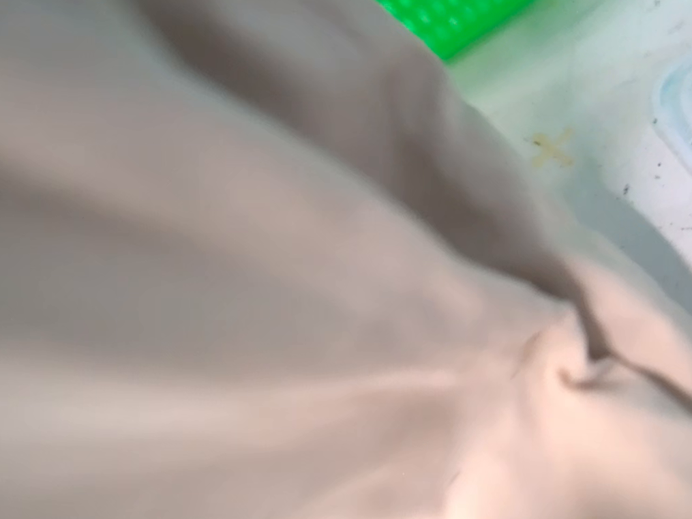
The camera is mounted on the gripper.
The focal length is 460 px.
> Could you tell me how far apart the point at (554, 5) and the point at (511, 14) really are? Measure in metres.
0.021 m
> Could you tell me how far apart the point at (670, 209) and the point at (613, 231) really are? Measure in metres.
0.020 m
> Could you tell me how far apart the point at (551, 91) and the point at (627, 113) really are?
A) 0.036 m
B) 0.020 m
A) 0.036 m
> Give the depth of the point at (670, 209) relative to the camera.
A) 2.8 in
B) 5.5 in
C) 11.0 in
B) 5.5 in
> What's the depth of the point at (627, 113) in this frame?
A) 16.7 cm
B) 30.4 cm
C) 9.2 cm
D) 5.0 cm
A) 16.7 cm
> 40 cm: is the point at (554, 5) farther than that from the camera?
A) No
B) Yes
A) No
